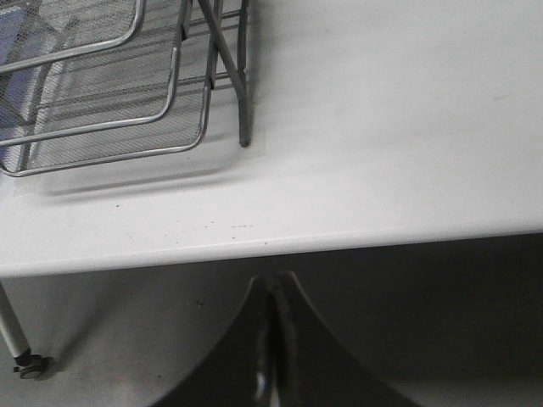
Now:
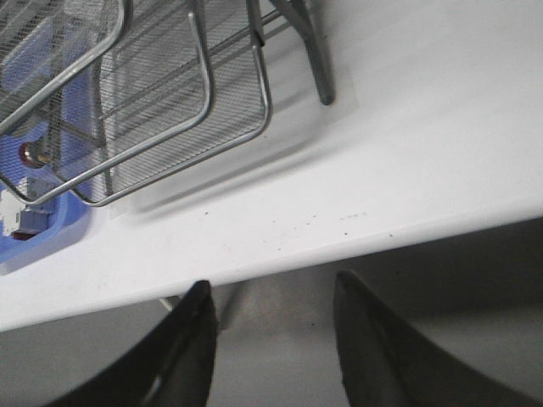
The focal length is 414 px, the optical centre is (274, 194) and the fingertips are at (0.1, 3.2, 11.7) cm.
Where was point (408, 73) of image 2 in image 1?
[303, 141]
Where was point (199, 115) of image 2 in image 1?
[152, 117]
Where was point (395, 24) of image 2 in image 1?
[302, 109]
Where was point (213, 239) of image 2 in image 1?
[117, 228]
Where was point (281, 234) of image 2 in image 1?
[181, 231]
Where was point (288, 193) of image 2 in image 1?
[196, 202]
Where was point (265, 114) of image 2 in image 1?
[199, 136]
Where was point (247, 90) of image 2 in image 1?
[186, 119]
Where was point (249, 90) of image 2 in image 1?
[188, 120]
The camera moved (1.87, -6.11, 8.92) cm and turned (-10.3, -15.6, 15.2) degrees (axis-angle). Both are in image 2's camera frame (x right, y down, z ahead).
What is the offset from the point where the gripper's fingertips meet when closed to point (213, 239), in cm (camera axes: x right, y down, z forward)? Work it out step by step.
Match in image 1: (117, 228)
Lens distortion: small
With the camera's turn undone = (117, 228) rotated by (10.3, 15.6, -15.2) degrees = (240, 177)
Disparity in y = 177 − 239 = -62 px
Pixels from centre = 177 − 194 = -17 px
Depth = (focal length × move down − pixels from centre × move ahead) / disparity = (414 × (-6.11) − (-17) × 8.92) / (-62) = (-2529.54 − (-151.64)) / (-62) = -2377.9 / (-62) = 38.4 cm
Right of the camera = (x − centre x) × depth / focal length = (213 − 274) × 38.4 / 414 = -5.7 cm
Down from the camera = (y − centre y) × depth / focal length = (239 − 194) × 38.4 / 414 = 4.2 cm
Offset = (right, down, depth) − fingertips = (-5.7, 4.2, 38.4) − (0.1, 3.2, 11.7) = (-5.8, 1.0, 26.7) cm
Between the fingers? no
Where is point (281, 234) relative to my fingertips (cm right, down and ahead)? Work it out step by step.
Match in image 1: (181, 231)
Lens distortion: small
With the camera's turn undone = (181, 231) rotated by (10.3, 15.6, -15.2) degrees = (297, 165)
Disparity in y = 165 − 234 = -69 px
Pixels from centre = 165 − 194 = -29 px
Depth = (focal length × move down − pixels from centre × move ahead) / disparity = (414 × (-6.11) − (-29) × 8.92) / (-69) = (-2529.54 − (-258.68)) / (-69) = -2270.86 / (-69) = 32.9 cm
Right of the camera = (x − centre x) × depth / focal length = (281 − 274) × 32.9 / 414 = 0.6 cm
Down from the camera = (y − centre y) × depth / focal length = (234 − 194) × 32.9 / 414 = 3.2 cm
Offset = (right, down, depth) − fingertips = (0.6, 3.2, 32.9) − (0.1, 3.2, 11.7) = (0.5, 0.0, 21.2) cm
Between the fingers? no
